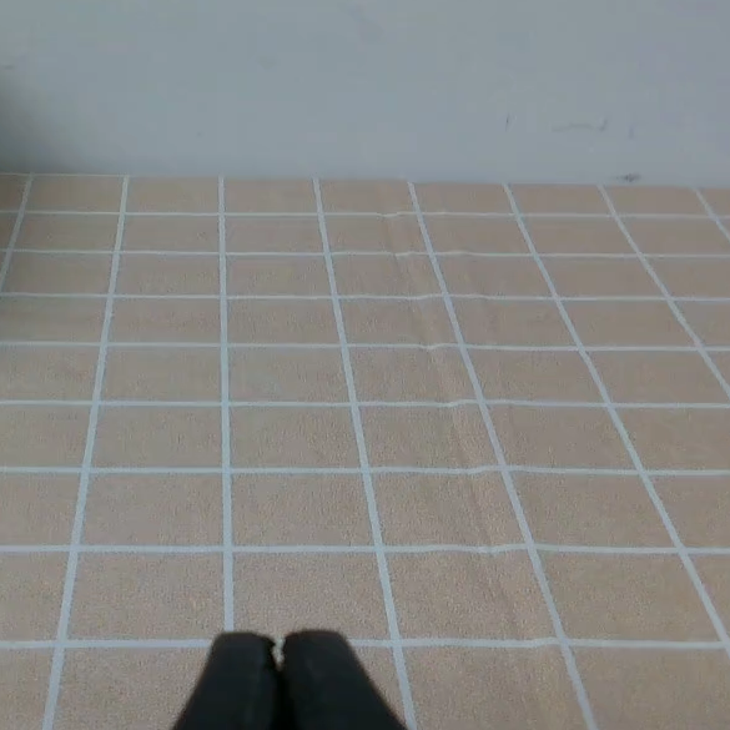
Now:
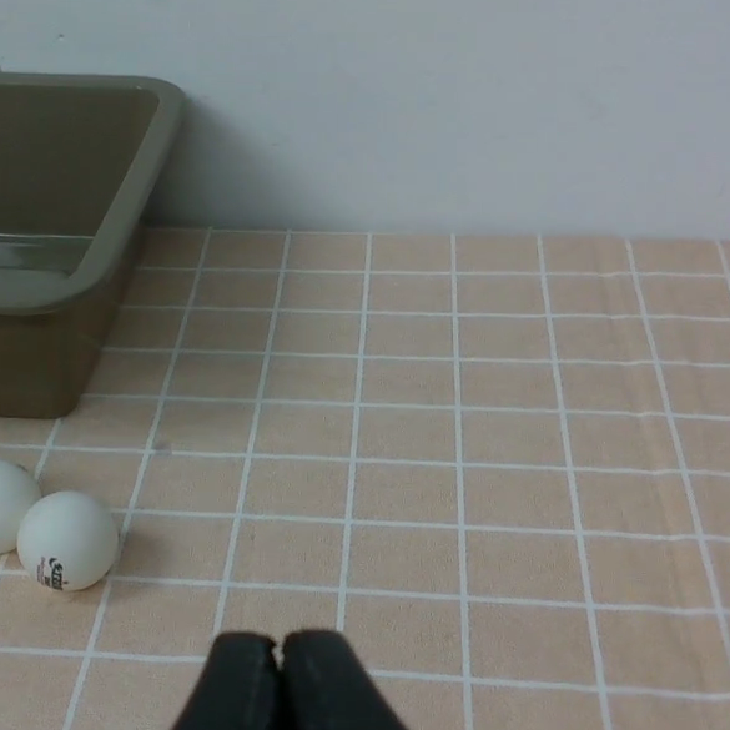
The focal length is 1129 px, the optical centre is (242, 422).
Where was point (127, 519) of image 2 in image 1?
out of view
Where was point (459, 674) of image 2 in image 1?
hidden
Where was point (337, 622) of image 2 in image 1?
[64, 585]
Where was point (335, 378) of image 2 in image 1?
[77, 318]
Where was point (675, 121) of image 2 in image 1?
[455, 43]
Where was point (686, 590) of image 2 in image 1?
[491, 525]
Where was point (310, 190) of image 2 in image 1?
[54, 125]
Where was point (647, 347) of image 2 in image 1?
[435, 282]
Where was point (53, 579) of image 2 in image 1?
out of view
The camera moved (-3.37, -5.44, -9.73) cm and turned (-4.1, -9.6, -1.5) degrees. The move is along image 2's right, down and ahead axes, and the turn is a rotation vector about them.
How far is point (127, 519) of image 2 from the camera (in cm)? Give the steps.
Match in image 1: out of view, so can't triangulate
Depth: about 49.4 cm
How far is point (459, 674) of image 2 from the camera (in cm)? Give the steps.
Match in image 1: hidden, so can't triangulate
Depth: about 42.1 cm
